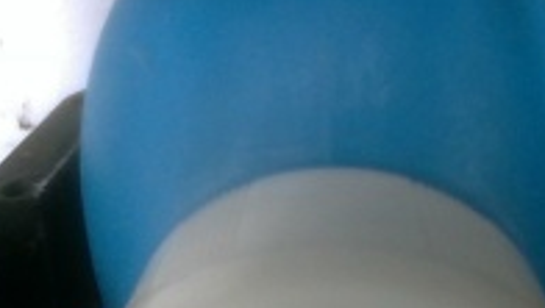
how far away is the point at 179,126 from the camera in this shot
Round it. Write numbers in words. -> seven centimetres
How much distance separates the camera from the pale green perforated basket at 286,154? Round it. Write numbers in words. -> not in frame
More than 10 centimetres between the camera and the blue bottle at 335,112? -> no
